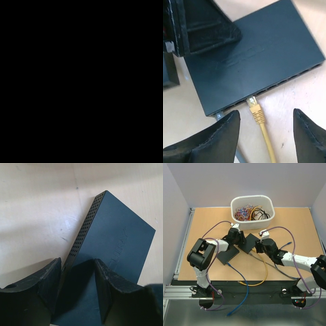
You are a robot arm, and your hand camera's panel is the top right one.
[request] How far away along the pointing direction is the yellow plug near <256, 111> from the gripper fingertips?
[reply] About 4.5 centimetres
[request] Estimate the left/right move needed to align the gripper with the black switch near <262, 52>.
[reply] Left: 0.6 centimetres
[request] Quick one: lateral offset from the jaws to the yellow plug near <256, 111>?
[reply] Left: 1.4 centimetres
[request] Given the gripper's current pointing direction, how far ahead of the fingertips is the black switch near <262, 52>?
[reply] About 9.8 centimetres
